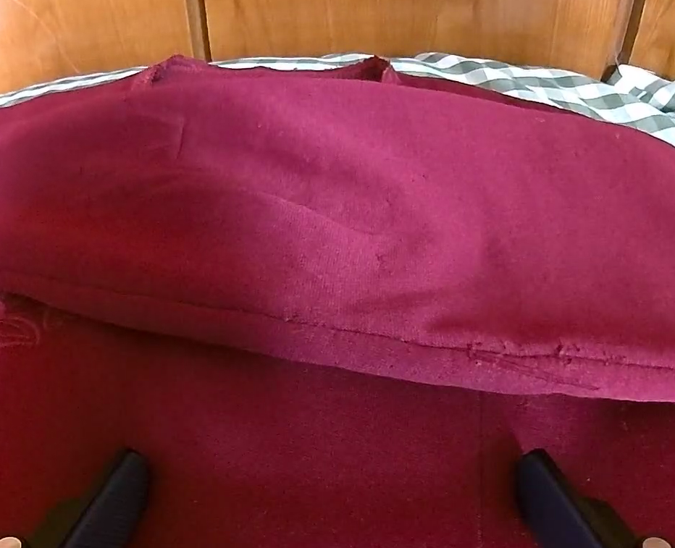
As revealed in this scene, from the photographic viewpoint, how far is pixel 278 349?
0.362 ft

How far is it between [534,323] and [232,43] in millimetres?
369

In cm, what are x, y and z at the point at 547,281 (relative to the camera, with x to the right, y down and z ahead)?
(5.7, 0.1, 11.4)

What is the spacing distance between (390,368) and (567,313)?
0.049m

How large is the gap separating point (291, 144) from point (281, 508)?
108 millimetres

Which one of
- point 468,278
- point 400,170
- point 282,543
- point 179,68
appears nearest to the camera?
point 282,543

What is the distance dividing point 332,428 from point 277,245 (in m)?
0.050

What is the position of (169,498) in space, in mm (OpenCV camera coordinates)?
(-40, 52, 91)

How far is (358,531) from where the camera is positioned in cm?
8.6

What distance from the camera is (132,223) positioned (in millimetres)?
128

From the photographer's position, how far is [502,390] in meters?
0.102

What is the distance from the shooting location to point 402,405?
0.357 ft

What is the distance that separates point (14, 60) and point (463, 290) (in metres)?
0.509

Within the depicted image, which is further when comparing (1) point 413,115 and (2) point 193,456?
(1) point 413,115

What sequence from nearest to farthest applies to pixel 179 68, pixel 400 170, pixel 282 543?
pixel 282 543 → pixel 400 170 → pixel 179 68

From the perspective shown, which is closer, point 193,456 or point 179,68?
point 193,456

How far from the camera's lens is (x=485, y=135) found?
0.494 ft

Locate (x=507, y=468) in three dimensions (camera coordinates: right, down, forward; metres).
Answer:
(0.042, 0.047, 0.097)

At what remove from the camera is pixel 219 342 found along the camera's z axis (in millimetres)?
113

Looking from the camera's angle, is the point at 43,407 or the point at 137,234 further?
the point at 137,234

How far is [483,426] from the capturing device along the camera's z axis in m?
0.105

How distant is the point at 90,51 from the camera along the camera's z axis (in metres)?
0.358

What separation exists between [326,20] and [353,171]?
285 millimetres
